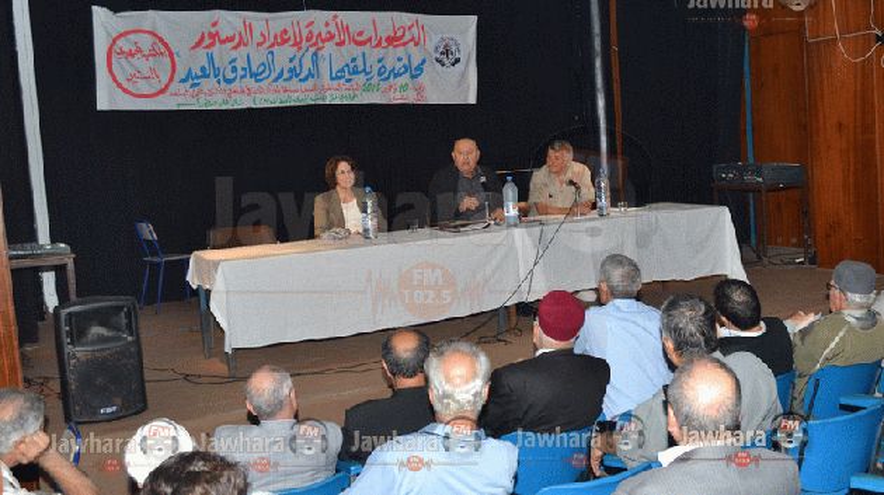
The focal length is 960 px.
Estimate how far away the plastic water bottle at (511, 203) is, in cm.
580.7
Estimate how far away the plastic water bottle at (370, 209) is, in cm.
552.0
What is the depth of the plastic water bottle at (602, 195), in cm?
618.4
